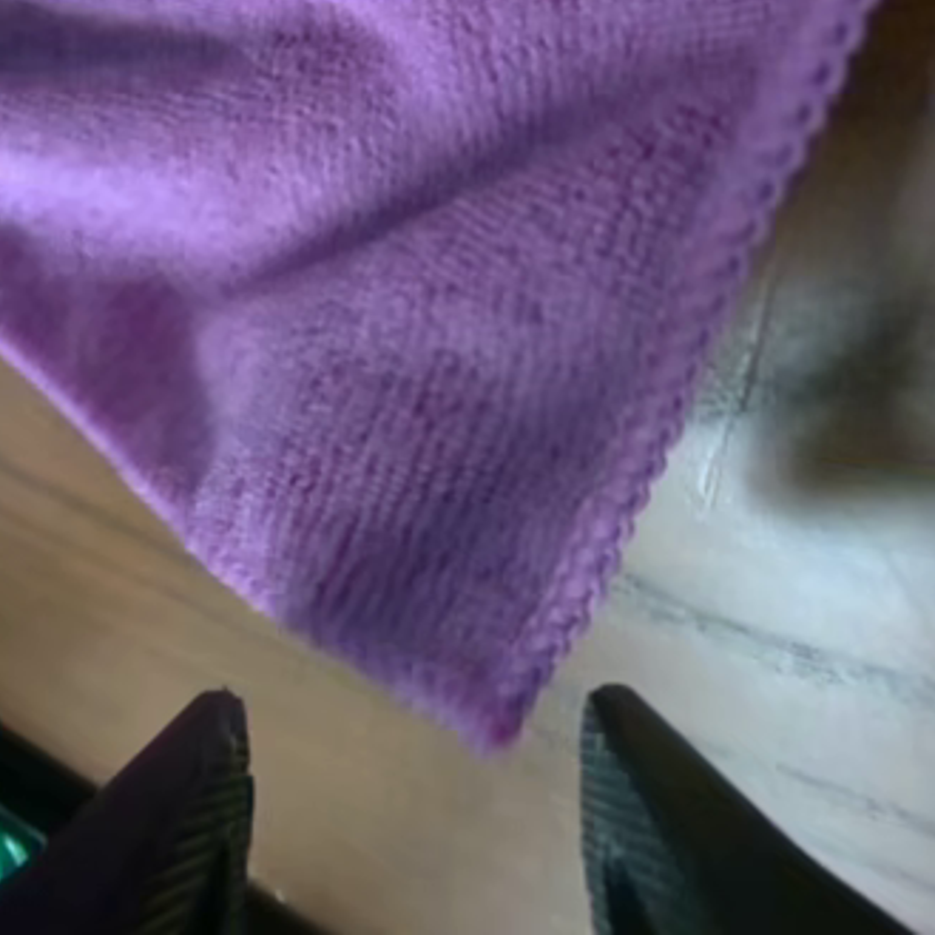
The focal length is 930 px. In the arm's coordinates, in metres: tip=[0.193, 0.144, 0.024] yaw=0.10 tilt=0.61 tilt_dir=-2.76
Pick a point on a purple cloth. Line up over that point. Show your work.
Purple cloth: pixel (328, 171)
Spot straight below the gripper: (446, 703)
Offset right in the image ≈ -0.035 m
Offset up in the image ≈ 0.045 m
Image right, in the arm's axes = (cos(yaw), sin(yaw)) = (cos(0.10), sin(0.10)) = (0.995, 0.100)
Image up, in the arm's axes = (-sin(yaw), cos(yaw)) = (-0.100, 0.995)
Move = offset right × image right + offset up × image up = -0.035 × (0.995, 0.100) + 0.045 × (-0.100, 0.995) = (-0.039, 0.041) m
Goal = tip + move = (0.193, 0.144) + (-0.039, 0.041) = (0.154, 0.185) m
Distance to move = √((-0.039)² + 0.041²) = 0.057 m
Already lined up (within 0.02 m)? 0.057 ≥ 0.02, so no
